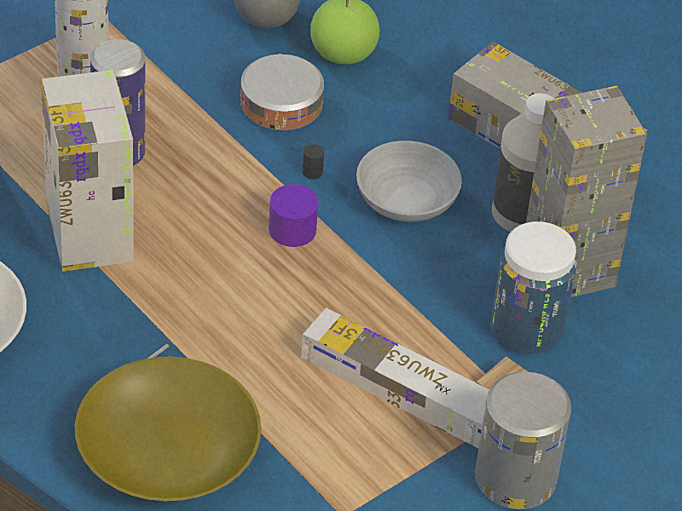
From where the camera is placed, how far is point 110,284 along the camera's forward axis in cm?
235.6

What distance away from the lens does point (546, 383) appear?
7.076 feet

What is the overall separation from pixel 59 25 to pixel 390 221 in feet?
1.273

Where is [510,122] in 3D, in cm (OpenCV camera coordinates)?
(16.4, -12.9, 238.7)

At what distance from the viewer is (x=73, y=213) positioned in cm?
230.8

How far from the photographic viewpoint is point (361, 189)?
2420 millimetres

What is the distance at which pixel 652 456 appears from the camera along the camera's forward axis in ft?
7.378

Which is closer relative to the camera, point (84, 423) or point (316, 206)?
point (84, 423)

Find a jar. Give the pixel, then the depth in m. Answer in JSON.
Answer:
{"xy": [534, 288], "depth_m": 2.252}

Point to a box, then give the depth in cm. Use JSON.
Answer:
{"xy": [396, 375], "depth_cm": 225.1}

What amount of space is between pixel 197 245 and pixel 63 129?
20.8cm

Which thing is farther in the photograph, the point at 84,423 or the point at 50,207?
the point at 50,207

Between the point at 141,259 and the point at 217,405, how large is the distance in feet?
0.672

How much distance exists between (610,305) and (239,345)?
0.362 meters

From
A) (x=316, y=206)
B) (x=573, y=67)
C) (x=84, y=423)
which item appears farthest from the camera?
(x=573, y=67)

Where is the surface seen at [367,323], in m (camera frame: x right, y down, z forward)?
(0.025, 0.064, 2.340)

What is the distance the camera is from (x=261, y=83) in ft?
8.234

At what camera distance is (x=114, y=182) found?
229.2cm

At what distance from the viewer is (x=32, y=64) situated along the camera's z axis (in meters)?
2.560
